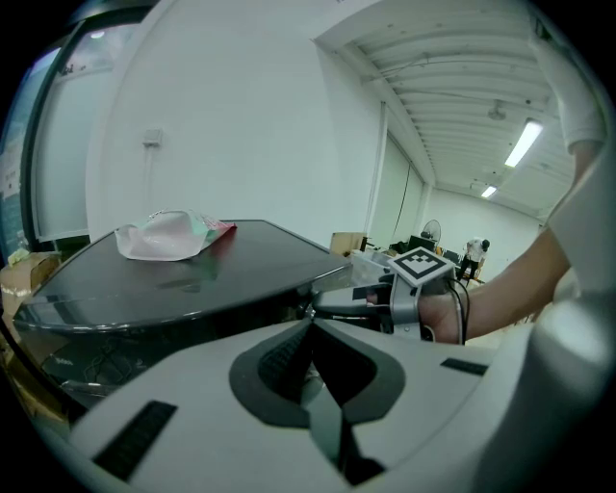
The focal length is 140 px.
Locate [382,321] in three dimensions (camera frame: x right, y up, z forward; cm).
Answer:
(8.9, -8.7, 15.1)

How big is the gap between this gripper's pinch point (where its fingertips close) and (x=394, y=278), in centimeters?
10.7

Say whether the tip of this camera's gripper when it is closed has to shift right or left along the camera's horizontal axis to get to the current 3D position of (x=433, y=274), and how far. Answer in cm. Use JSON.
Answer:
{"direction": "right", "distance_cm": 13.4}

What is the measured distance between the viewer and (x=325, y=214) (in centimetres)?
123.2

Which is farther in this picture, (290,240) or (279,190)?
(279,190)

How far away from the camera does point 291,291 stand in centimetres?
18.1

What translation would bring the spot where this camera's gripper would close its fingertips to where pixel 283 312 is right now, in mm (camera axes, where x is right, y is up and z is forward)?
(-41, -31, 70)

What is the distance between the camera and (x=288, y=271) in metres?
0.221

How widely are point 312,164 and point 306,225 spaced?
0.477 metres

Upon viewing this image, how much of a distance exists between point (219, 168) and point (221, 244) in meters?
0.630

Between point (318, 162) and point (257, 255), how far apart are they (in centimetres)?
102.2

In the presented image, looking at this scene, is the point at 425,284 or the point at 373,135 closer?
the point at 425,284

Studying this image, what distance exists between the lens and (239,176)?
28.81 inches

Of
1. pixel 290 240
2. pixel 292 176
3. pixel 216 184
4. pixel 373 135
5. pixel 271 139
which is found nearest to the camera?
pixel 290 240

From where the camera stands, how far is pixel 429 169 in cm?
263.9

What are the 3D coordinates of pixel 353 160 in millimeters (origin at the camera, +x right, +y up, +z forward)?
(440, 854, 1233)

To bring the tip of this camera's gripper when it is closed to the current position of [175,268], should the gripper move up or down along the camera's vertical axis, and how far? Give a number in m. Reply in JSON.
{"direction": "up", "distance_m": 0.024}

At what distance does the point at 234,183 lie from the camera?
729 mm

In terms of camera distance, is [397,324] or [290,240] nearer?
[397,324]

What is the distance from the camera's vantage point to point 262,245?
322 millimetres

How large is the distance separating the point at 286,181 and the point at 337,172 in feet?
1.683

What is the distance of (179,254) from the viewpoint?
18.9 cm

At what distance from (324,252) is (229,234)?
0.862 feet

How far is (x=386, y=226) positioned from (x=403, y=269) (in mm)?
2572

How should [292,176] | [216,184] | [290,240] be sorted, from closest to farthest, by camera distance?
[290,240], [216,184], [292,176]

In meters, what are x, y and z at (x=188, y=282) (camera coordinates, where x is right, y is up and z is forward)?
(-0.152, -0.043, 0.150)

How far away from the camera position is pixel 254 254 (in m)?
0.265
